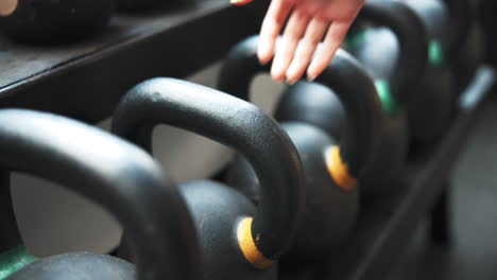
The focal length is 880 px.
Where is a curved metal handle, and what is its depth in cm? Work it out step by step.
Location: (232, 134)
Edges: (142, 83), (302, 206)
Size in the image = √((302 - 142)² + (206 - 83)²) = 202 px
Real size ≈ 16.4 cm
Distance = focal length · real size / size in the image = 880 · 16.4 / 202 = 71.4 cm
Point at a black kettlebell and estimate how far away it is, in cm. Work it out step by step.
Location: (315, 149)
Edges: (256, 36), (337, 246)
Size in the image = √((337 - 256)² + (246 - 36)²) = 225 px
Real size ≈ 23.2 cm
Distance = focal length · real size / size in the image = 880 · 23.2 / 225 = 90.7 cm
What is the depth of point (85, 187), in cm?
59.7
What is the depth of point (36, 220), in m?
0.904
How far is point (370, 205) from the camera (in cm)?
111.8
